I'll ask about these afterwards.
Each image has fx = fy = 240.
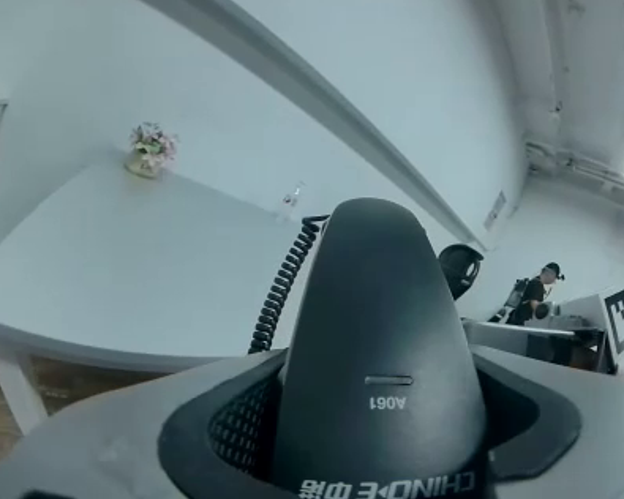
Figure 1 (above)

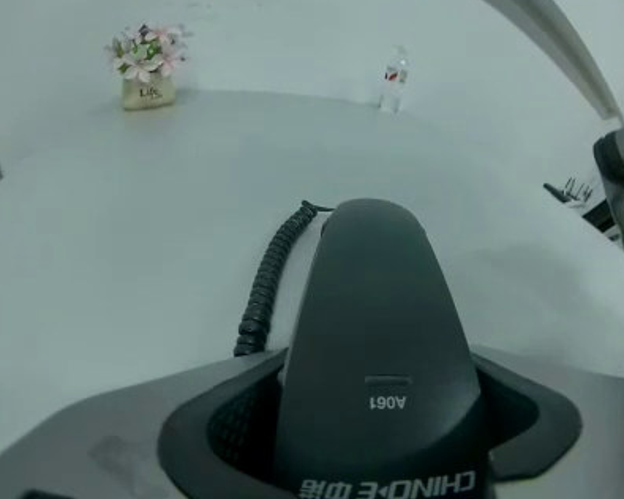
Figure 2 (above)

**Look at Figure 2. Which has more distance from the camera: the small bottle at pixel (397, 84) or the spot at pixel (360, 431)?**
The small bottle at pixel (397, 84)

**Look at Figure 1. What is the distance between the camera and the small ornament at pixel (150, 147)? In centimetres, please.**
69.7cm

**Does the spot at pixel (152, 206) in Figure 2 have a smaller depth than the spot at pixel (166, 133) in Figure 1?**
Yep

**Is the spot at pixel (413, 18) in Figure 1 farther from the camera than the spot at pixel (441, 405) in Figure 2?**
Yep

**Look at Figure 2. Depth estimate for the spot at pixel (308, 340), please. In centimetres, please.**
9.0cm

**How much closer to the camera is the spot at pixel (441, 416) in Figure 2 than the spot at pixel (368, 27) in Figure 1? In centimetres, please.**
79.5cm

